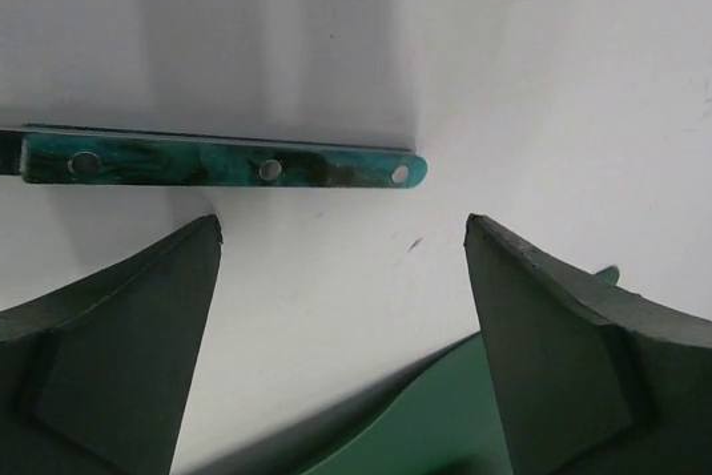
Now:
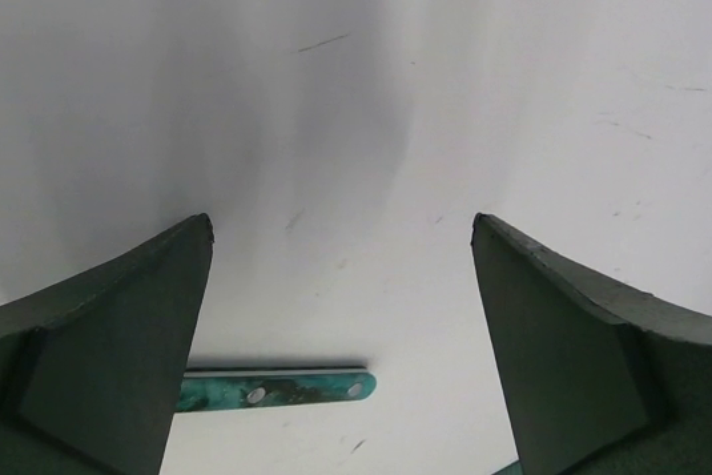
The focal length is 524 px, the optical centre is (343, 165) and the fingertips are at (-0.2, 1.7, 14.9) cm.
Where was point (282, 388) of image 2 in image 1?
[305, 163]
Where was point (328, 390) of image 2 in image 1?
[365, 171]
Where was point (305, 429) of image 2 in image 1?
[344, 220]
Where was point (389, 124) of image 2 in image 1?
out of view
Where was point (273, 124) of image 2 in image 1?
out of view
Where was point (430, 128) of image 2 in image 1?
out of view
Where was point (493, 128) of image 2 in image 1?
out of view
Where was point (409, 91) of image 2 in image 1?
out of view
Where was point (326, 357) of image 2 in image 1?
[360, 130]
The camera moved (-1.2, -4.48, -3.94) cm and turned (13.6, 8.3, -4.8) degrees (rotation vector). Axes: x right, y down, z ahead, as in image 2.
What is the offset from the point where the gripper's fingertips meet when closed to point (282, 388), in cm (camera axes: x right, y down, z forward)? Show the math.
In image 1: (305, 163)
Lens distortion: small
Without the rotation = (305, 163) rotated by (-13.6, -8.3, 4.8) degrees = (220, 284)
Disparity in y = 284 - 388 = -104 px
Pixels from centre = 284 - 165 = 119 px
Depth = (focal length × move down - pixels from centre × move ahead) / disparity = (524 × (-4.48) - 119 × (-3.94)) / (-104) = (-2347.52 - (-468.86)) / (-104) = -1878.66 / (-104) = 18.1 cm
Right of the camera = (x - centre x) × depth / focal length = (282 - 343) × 18.1 / 524 = -2.1 cm
Down from the camera = (y - centre y) × depth / focal length = (388 - 165) × 18.1 / 524 = 7.7 cm
From the fingertips = (right, down, depth) - fingertips = (-2.1, 7.7, 18.1) - (-0.2, 1.7, 14.9) = (-1.9, 6.0, 3.2) cm
Between the fingers? no
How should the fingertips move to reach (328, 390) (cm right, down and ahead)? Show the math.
In image 1: (365, 171)
Lens distortion: small
Without the rotation = (365, 171) rotated by (-13.6, -8.3, 4.8) degrees = (282, 297)
Disparity in y = 297 - 390 = -93 px
Pixels from centre = 297 - 165 = 132 px
Depth = (focal length × move down - pixels from centre × move ahead) / disparity = (524 × (-4.48) - 132 × (-3.94)) / (-93) = (-2347.52 - (-520.08)) / (-93) = -1827.44 / (-93) = 19.6 cm
Right of the camera = (x - centre x) × depth / focal length = (328 - 343) × 19.6 / 524 = -0.6 cm
Down from the camera = (y - centre y) × depth / focal length = (390 - 165) × 19.6 / 524 = 8.4 cm
From the fingertips = (right, down, depth) - fingertips = (-0.6, 8.4, 19.6) - (-0.2, 1.7, 14.9) = (-0.4, 6.7, 4.7) cm
Between the fingers? no
